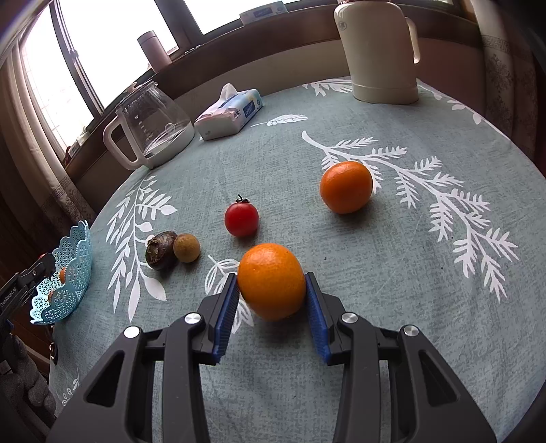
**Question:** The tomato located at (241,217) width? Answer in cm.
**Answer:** 3.0 cm

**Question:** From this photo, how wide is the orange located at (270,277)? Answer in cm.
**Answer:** Best guess: 3.5 cm.

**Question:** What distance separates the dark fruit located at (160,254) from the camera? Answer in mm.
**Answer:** Maybe 175 mm.

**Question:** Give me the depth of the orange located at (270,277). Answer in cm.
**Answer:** Maybe 10.2 cm.

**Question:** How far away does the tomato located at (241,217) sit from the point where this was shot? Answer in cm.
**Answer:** Looks like 16.6 cm.

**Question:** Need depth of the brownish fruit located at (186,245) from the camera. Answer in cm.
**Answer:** Estimated at 17.0 cm.

